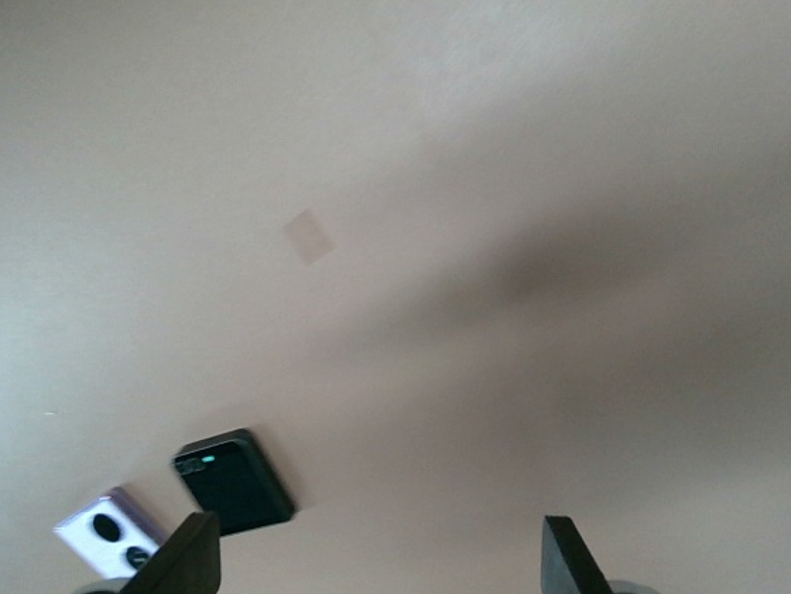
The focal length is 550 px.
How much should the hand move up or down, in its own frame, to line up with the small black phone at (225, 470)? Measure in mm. The gripper should go 76 mm down.
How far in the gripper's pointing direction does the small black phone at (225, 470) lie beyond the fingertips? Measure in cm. 25.0 cm in the pointing direction.
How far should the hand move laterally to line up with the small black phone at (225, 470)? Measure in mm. Just about 138 mm left.
